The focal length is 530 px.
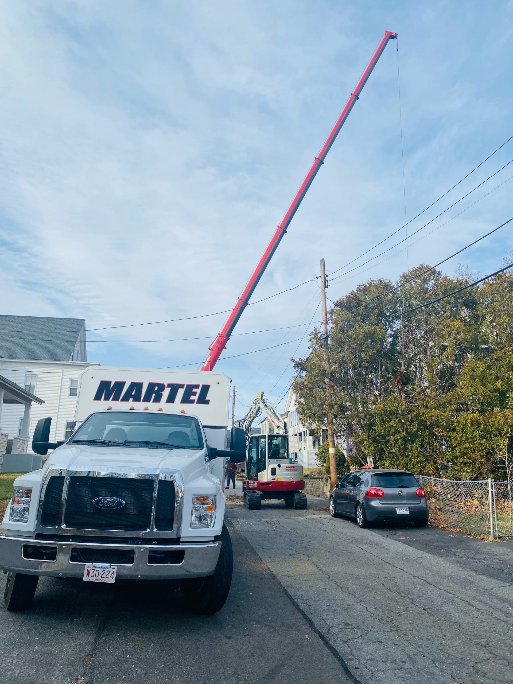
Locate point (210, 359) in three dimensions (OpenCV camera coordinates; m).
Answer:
(-1.69, 0.65, 19.53)

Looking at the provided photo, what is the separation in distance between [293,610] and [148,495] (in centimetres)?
218

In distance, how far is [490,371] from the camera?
52.2 feet

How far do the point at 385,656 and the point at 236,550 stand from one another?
538 centimetres

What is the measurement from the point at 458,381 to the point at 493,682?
1333 centimetres

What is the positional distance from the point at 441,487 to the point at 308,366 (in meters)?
8.69

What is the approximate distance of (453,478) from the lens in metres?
15.6

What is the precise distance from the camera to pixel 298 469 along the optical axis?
746 inches

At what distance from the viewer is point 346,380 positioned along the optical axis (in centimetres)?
2073

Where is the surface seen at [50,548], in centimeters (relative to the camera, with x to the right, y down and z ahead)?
(-182, 183, 469)

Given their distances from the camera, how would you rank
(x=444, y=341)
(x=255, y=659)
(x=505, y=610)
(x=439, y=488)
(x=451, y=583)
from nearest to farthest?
1. (x=255, y=659)
2. (x=505, y=610)
3. (x=451, y=583)
4. (x=439, y=488)
5. (x=444, y=341)

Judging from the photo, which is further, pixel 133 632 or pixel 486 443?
pixel 486 443

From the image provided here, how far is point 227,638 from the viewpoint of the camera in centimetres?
473

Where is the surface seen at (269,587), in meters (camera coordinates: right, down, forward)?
(0.16, 3.10, 6.69)

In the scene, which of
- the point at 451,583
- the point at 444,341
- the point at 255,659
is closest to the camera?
the point at 255,659

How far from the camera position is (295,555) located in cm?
899

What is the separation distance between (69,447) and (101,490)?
118cm

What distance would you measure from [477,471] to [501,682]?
12.0 meters

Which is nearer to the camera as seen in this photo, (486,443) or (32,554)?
(32,554)

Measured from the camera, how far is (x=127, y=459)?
16.9 feet

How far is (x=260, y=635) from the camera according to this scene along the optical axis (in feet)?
15.9

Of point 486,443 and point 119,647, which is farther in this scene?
point 486,443

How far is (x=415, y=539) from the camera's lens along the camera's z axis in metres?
11.0
